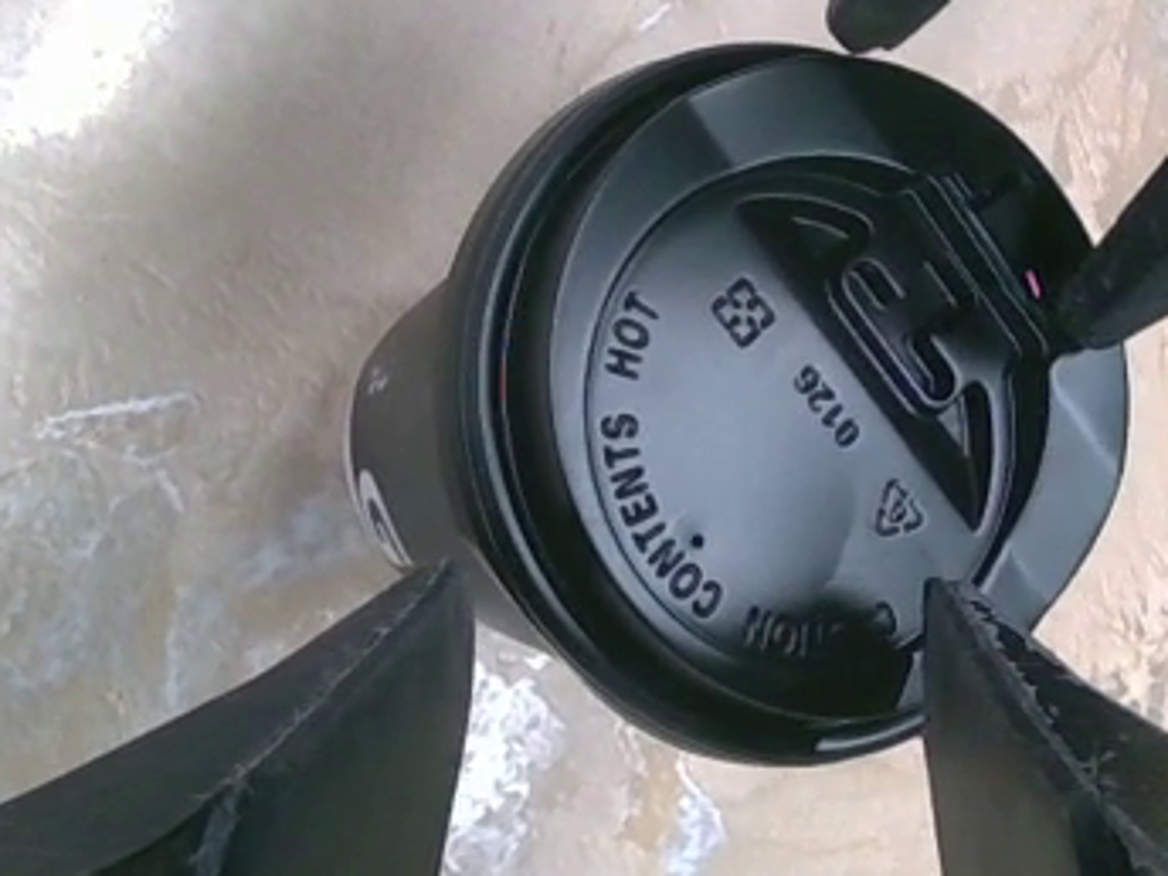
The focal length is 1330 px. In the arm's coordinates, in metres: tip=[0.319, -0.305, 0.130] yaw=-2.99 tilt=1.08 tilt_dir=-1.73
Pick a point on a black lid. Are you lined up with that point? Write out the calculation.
Black lid: pixel (792, 392)
Where the gripper would land if lowered vertically: (692, 602)
Error right in the picture: about 0.011 m
Error up in the picture: about 0.025 m
Picture right, in the arm's axes = (cos(yaw), sin(yaw)) = (cos(-2.99), sin(-2.99)) = (-0.989, -0.151)
Picture up, in the arm's axes = (-sin(yaw), cos(yaw)) = (0.151, -0.989)
Move = error right * picture right + error up * picture up = 0.011 * (-0.989, -0.151) + 0.025 * (0.151, -0.989) = (-0.007, -0.026) m
Goal = tip + move = (0.319, -0.305) + (-0.007, -0.026) = (0.312, -0.331) m
Distance to move = sqrt((-0.007)^2 + (-0.026)^2) = 0.027 m
Lined up (within 0.02 m)? 0.027 >= 0.02, so no
